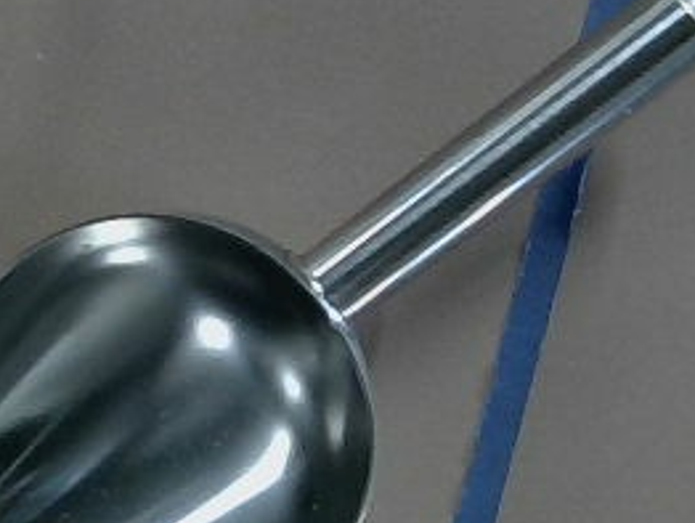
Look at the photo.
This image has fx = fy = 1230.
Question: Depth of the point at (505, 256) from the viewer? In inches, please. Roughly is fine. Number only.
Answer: 12

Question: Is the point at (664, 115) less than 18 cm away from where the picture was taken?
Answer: No

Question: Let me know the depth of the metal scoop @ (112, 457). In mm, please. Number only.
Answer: 277

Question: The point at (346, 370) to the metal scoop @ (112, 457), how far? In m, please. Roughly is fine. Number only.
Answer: 0.06

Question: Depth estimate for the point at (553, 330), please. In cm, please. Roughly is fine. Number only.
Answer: 31

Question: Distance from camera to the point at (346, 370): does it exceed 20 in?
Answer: No

